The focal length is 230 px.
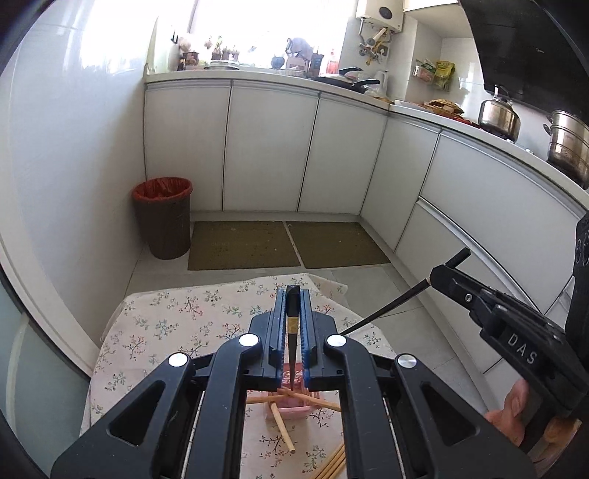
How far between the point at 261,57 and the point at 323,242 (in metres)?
1.296

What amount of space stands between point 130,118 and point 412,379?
101.8 cm

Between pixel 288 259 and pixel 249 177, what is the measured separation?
43.5 cm

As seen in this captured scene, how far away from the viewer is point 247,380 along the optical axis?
6.6 cm

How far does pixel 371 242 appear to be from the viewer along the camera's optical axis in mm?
1261

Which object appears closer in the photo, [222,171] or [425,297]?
[425,297]

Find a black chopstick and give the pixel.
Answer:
[290,342]

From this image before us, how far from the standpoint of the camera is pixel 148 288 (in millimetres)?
734

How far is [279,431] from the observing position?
260mm

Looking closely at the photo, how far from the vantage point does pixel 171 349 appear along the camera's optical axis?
33.8cm

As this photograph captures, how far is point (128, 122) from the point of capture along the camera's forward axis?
1.978ft

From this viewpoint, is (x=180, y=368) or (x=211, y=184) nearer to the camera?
(x=180, y=368)

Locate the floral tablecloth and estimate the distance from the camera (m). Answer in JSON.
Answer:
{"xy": [176, 313], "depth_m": 0.400}

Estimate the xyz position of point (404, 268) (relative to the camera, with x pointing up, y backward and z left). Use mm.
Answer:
(-133, -1026, -540)

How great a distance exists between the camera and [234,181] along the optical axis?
1045 mm

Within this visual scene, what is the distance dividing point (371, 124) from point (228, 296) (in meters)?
1.059

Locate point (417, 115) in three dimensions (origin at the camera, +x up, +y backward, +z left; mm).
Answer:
(556, -789, -545)

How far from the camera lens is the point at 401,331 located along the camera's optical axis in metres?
0.769
